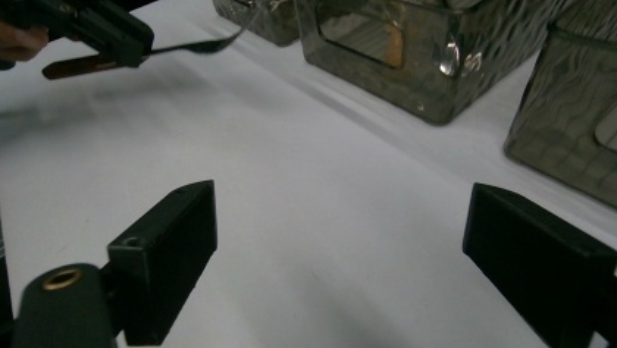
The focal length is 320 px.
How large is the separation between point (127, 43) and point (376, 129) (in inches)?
7.18

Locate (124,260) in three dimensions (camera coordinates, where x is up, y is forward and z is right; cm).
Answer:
(-1.7, 6.1, -3.6)

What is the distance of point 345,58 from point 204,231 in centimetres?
19.8

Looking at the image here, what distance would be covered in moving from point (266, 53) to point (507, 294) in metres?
0.298

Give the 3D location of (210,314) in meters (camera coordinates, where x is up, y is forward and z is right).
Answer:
(-0.069, 0.155, -0.048)

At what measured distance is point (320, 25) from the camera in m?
0.247

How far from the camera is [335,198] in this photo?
7.42 inches

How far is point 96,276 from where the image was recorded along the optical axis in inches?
2.29

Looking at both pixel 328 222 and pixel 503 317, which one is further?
pixel 328 222

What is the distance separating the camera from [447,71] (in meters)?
0.184

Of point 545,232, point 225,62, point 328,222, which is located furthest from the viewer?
point 225,62

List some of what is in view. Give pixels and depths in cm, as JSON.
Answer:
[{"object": "fork", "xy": [196, 46], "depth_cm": 22.3}]

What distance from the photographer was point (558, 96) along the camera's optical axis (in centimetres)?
14.7

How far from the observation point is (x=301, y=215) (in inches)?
7.27

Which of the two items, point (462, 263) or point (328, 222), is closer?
point (462, 263)

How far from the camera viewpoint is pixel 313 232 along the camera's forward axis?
0.176 metres

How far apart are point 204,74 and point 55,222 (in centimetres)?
17.9

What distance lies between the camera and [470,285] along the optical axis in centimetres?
14.4
